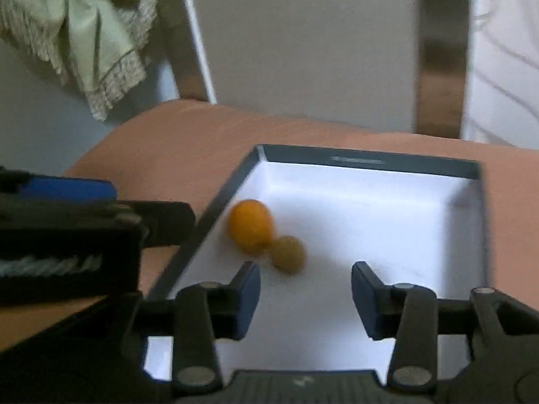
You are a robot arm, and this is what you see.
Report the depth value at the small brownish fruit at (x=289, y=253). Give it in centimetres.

22.6

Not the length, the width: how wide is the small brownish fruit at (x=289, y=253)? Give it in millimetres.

24

